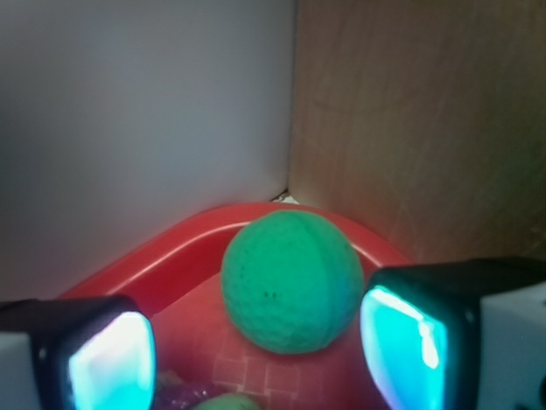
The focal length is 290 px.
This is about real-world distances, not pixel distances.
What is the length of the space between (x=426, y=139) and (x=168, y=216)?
8.6 cm

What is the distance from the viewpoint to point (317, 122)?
3.96 inches

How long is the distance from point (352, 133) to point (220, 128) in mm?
43

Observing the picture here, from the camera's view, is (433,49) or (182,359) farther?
(182,359)

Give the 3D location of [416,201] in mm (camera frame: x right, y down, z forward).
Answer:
(40, -1, 81)

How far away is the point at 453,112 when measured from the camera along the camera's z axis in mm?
62

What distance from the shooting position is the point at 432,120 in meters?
0.067

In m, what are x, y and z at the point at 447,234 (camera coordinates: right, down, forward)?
(0.047, 0.008, 0.077)

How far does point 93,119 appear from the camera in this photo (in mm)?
71

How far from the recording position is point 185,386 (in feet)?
0.245

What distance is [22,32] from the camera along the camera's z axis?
0.169ft

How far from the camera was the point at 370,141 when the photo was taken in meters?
0.085

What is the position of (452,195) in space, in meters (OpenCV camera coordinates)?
(0.044, -0.002, 0.071)

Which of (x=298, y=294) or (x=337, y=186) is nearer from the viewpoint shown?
(x=298, y=294)

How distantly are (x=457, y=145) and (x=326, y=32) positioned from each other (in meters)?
0.046

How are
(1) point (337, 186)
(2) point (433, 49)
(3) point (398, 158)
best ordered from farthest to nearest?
1. (1) point (337, 186)
2. (3) point (398, 158)
3. (2) point (433, 49)

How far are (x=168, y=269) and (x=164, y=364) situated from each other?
0.101 ft

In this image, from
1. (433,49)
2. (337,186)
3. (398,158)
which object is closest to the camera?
(433,49)

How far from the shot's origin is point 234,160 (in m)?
0.109

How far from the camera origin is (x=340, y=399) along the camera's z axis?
8.2 centimetres

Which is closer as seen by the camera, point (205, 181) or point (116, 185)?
point (116, 185)

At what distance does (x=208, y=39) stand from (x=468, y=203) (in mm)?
80

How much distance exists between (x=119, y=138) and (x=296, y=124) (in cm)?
6.3
